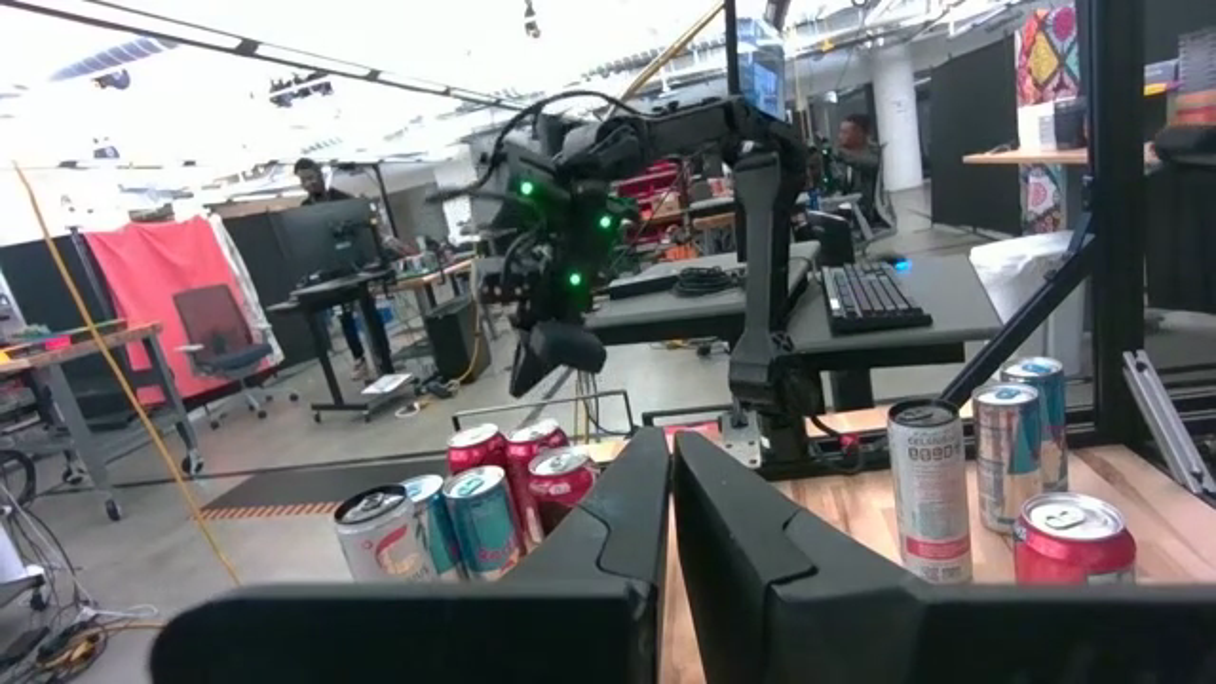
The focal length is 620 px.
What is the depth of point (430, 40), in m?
4.730
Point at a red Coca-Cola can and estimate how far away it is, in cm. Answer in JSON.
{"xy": [1074, 544], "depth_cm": 37.8}
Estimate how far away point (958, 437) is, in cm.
49.8
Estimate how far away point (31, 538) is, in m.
2.736
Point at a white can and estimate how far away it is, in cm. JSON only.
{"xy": [922, 420], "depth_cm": 50.5}
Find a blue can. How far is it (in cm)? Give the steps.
Position in the image: (475, 491)
Edges: (454, 532), (514, 515)
Size in pixels = √((514 - 454)² + (532 - 515)²) = 62 px
Physical size ≈ 5.0 cm
Distance = focal length · physical size / size in pixels = 620 · 5.0 / 62 = 50.0 cm
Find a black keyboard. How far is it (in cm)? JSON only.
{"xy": [871, 304], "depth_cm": 107.4}
